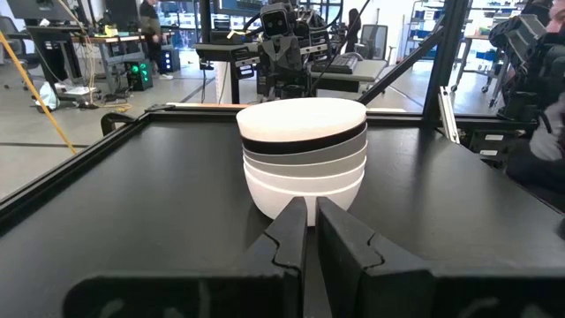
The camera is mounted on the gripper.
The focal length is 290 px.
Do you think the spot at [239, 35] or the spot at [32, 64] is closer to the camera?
the spot at [239, 35]
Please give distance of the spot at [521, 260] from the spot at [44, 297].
0.48 metres
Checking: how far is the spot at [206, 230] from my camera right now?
0.34 metres
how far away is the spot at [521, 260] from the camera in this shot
0.31 metres
